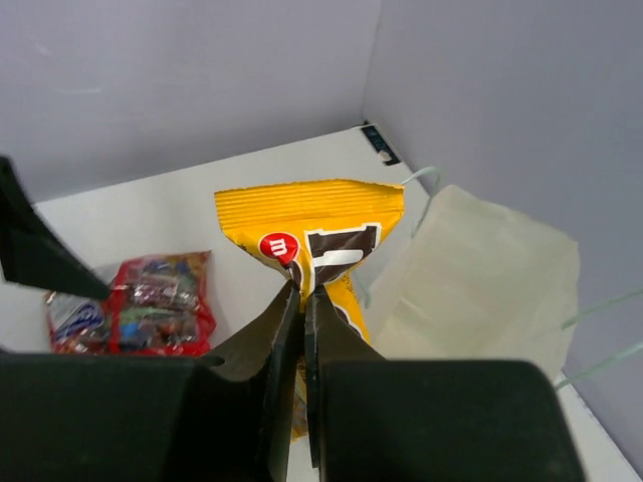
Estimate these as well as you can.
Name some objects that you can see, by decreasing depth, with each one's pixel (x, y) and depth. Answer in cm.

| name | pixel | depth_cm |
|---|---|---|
| red snack bag | [157, 304] | 46.2 |
| white tote bag | [477, 278] | 40.4 |

